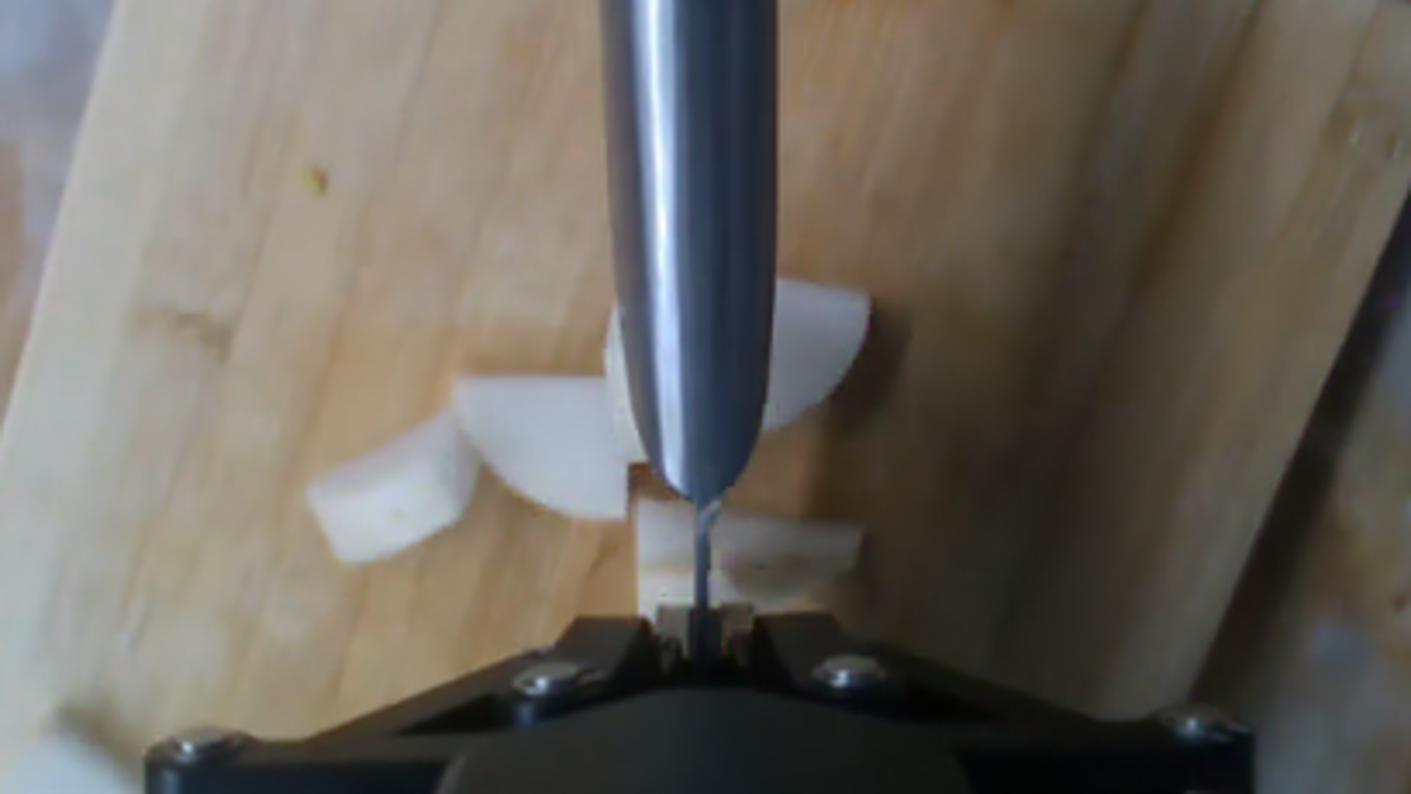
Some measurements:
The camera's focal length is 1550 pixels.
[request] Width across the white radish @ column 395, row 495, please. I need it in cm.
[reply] 1.9 centimeters.
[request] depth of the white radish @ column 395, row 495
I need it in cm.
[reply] 28.2 centimeters.
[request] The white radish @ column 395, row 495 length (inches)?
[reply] 1.2 inches.
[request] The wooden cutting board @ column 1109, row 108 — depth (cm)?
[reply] 28.4 centimeters.
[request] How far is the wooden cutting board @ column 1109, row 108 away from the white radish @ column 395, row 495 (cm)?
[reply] 14.7 centimeters.
